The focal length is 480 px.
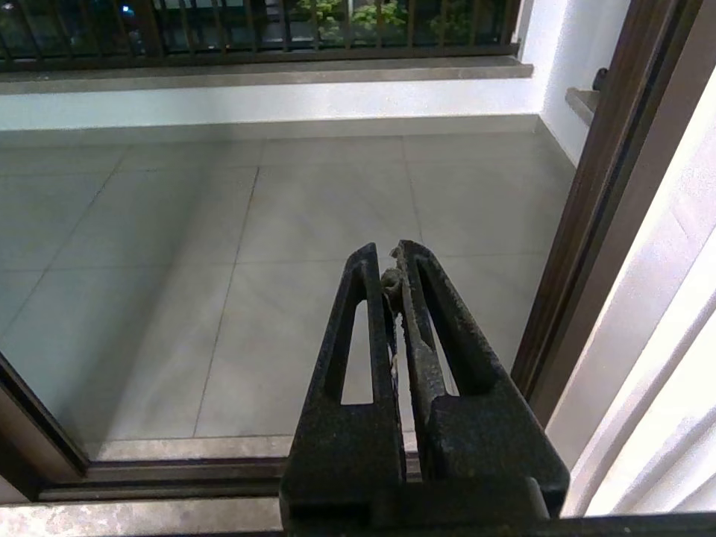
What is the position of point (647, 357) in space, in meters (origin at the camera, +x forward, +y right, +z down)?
(0.529, 0.321, 0.099)

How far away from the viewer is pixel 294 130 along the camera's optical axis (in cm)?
188.6

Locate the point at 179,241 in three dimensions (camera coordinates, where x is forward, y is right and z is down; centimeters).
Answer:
(142.4, -53.6, -8.1)

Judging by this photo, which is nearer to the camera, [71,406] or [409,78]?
[71,406]

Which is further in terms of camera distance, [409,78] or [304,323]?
[409,78]

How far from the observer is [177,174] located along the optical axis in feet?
5.47

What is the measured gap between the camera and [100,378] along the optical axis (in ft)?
3.58

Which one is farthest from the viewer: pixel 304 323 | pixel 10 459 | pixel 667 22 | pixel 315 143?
pixel 315 143

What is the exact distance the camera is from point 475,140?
1.80 m

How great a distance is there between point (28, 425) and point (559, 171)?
164.7cm

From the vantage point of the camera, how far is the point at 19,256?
1.38 metres

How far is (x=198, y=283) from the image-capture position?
1299 millimetres

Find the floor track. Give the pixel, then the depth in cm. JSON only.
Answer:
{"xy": [187, 476], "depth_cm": 94.3}

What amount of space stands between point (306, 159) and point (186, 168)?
1.388 ft

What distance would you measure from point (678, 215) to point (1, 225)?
1768 millimetres

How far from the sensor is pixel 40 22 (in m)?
1.83

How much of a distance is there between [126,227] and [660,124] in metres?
1.43

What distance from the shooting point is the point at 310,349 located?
3.765 ft
